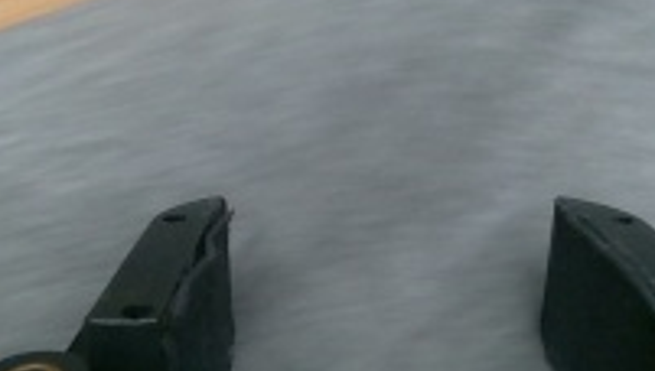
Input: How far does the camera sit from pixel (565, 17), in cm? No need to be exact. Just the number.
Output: 14
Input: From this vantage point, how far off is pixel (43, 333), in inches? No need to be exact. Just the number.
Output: 4
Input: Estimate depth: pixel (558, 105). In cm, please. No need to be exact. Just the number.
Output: 13
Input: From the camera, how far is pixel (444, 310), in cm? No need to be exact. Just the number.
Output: 11
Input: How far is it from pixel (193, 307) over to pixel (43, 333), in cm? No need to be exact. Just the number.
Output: 4
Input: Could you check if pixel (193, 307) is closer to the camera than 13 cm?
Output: yep
